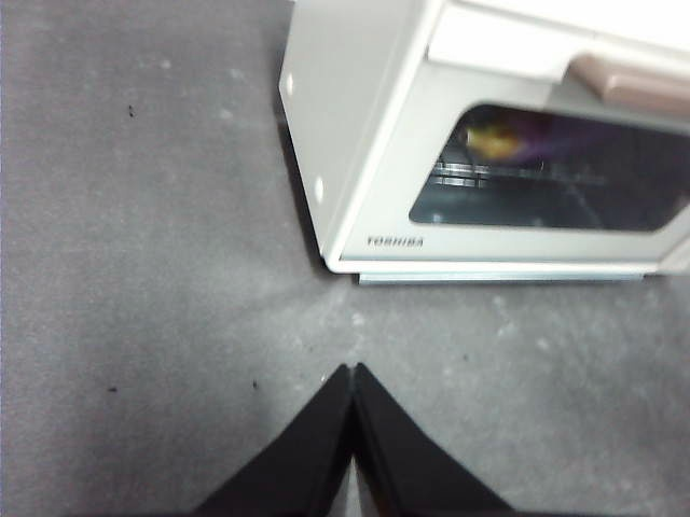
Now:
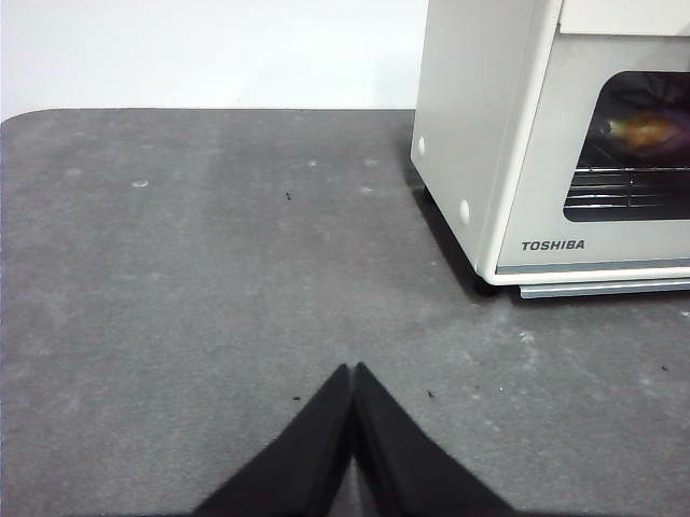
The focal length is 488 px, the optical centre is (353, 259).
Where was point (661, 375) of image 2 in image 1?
[461, 365]
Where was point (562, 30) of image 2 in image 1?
[430, 56]
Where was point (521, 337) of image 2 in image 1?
[352, 320]
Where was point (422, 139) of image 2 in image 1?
[291, 77]
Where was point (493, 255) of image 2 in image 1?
[337, 246]
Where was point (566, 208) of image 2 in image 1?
[412, 212]
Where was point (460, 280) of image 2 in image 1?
[309, 250]
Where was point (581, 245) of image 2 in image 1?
[420, 243]
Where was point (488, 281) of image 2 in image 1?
[330, 268]
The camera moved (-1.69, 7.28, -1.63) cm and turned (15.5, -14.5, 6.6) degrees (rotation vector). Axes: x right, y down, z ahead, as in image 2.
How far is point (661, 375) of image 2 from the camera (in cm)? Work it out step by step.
Same point in image 1: (461, 365)
Lens distortion: small
With the camera's turn undone = (461, 365) rotated by (-15.5, 14.5, -6.6) degrees = (646, 512)
Parallax in y = 512 - 375 = 137 px
Pixels from centre = 512 - 259 = 253 px
Depth = (focal length · move down - pixels from centre · move ahead) / parallax = (488 · 7.28 - 253 · (-1.63)) / 137 = (3552.64 - (-412.39)) / 137 = 3965.03 / 137 = 28.9 cm
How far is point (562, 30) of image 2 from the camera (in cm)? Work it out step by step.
Same point in image 1: (430, 56)
Lens distortion: small
With the camera's turn undone = (430, 56) rotated by (-15.5, 14.5, -6.6) degrees = (537, 176)
Parallax in y = 176 - 30 = 146 px
Pixels from centre = 176 - 259 = -83 px
Depth = (focal length · move down - pixels from centre · move ahead) / parallax = (488 · 7.28 - (-83) · (-1.63)) / 146 = (3552.64 - 135.29) / 146 = 3417.35 / 146 = 23.4 cm
